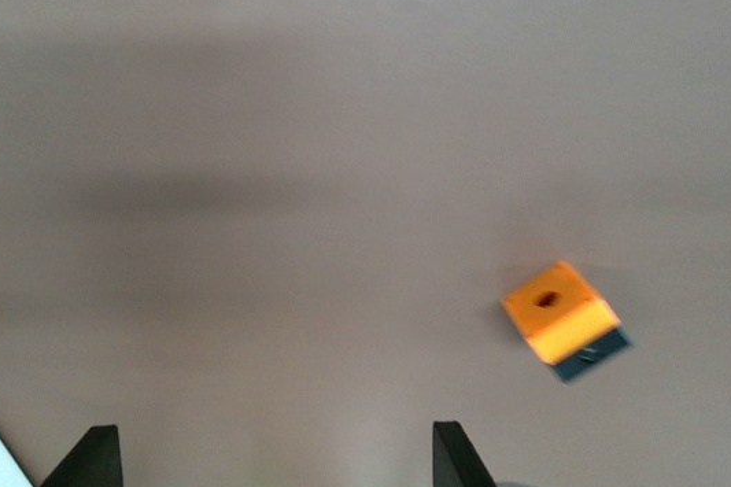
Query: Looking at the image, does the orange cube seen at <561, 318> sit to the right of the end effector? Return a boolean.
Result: true
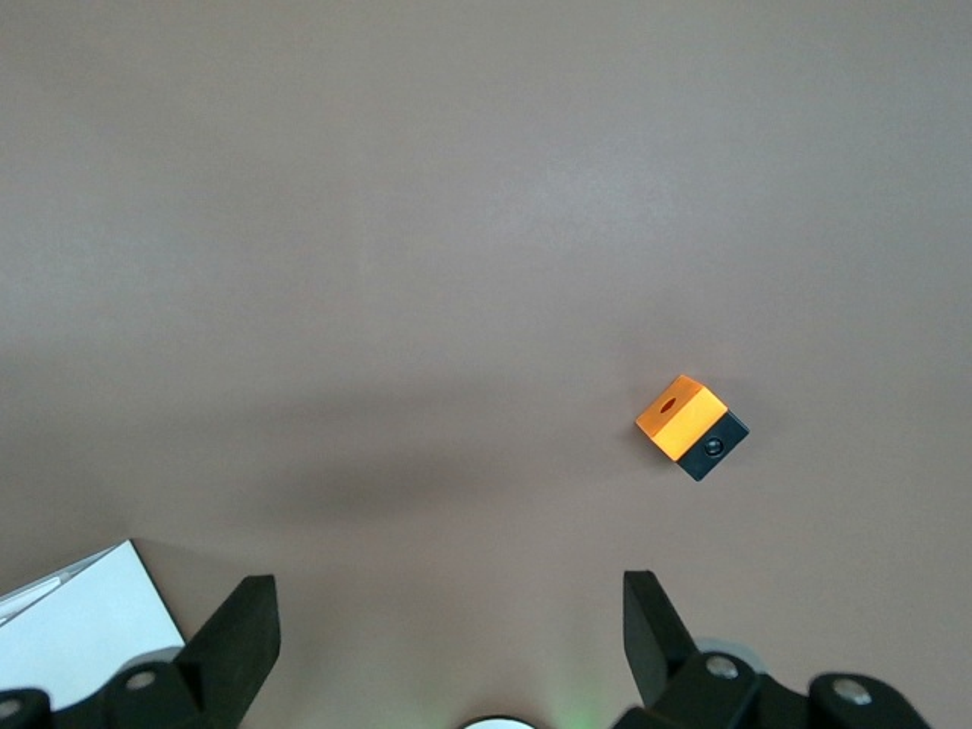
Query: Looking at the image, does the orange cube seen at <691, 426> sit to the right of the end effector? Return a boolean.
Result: true
